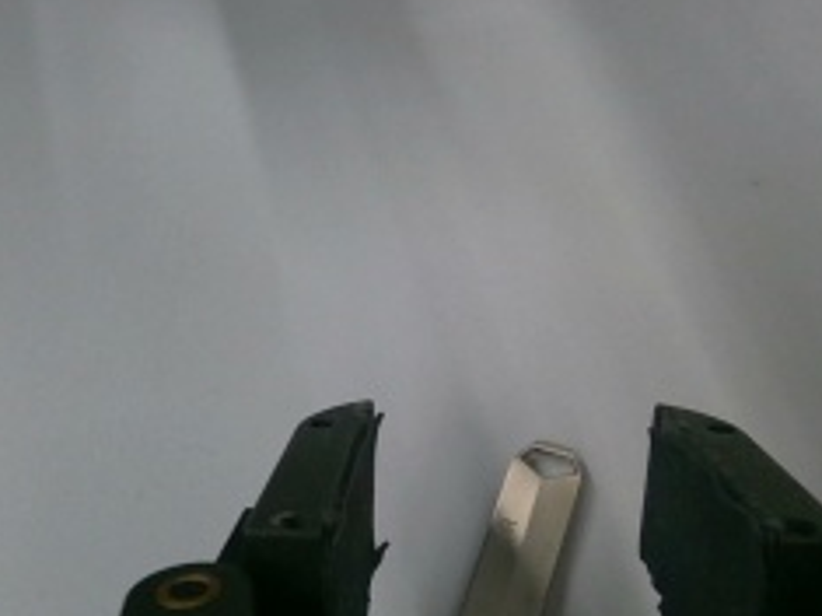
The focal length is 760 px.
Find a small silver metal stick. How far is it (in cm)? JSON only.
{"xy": [515, 565], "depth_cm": 12.3}
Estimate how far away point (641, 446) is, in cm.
13.1
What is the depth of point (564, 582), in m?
0.12
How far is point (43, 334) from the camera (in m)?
0.16
